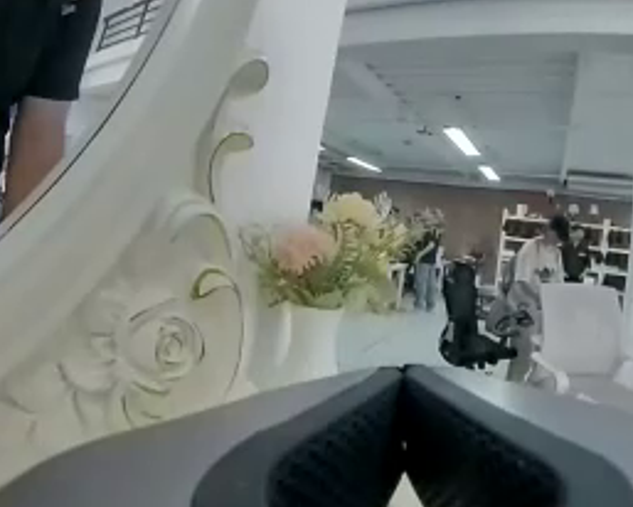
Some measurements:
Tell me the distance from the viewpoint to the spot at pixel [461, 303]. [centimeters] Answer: 273.1 centimeters.
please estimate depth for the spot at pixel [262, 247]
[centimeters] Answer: 35.5 centimeters.
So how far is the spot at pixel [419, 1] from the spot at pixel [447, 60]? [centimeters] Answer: 52.8 centimeters.
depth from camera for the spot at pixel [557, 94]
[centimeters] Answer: 254.3 centimeters.
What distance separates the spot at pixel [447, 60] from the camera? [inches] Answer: 94.8 inches.
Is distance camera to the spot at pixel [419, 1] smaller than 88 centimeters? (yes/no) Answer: No.
